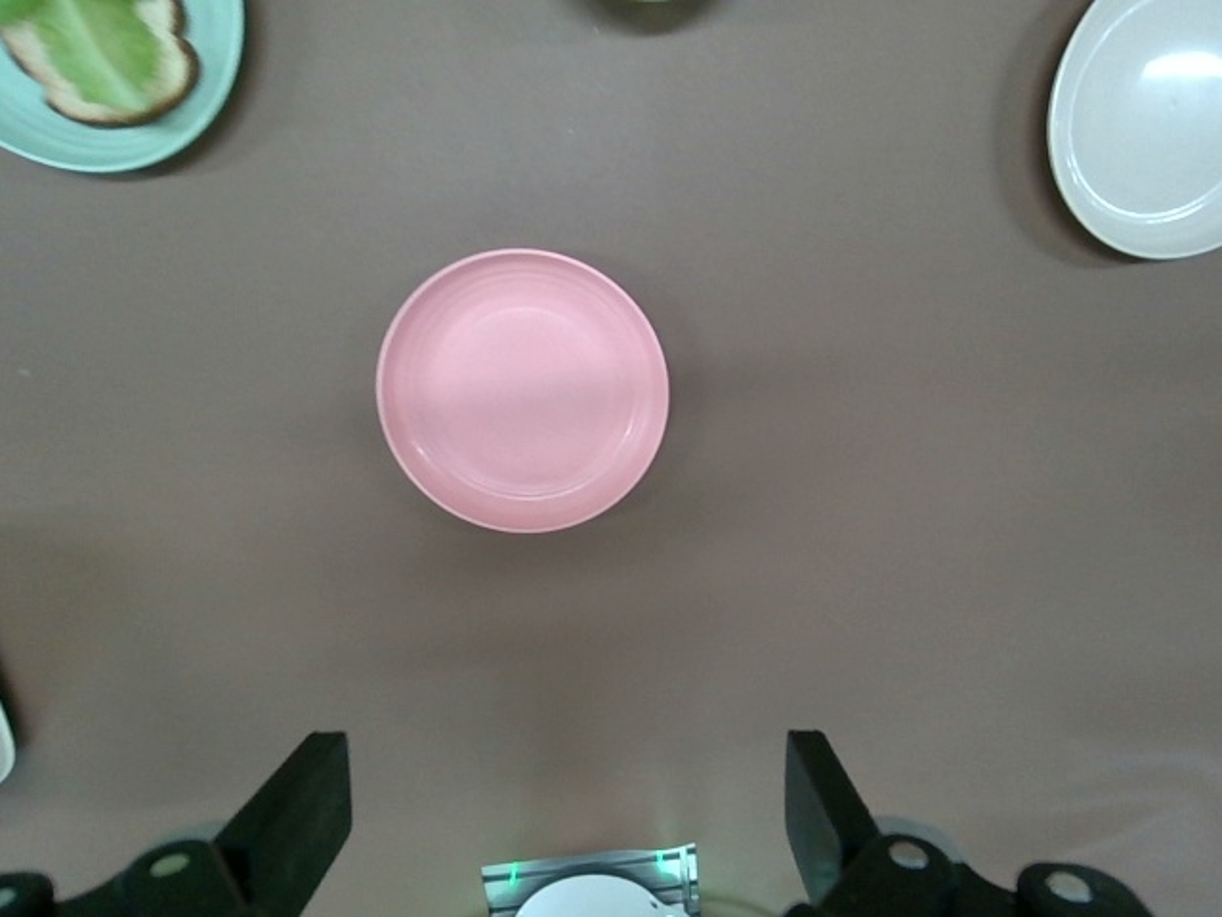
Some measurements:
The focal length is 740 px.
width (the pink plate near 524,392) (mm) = 198
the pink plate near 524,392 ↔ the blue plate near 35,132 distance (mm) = 332
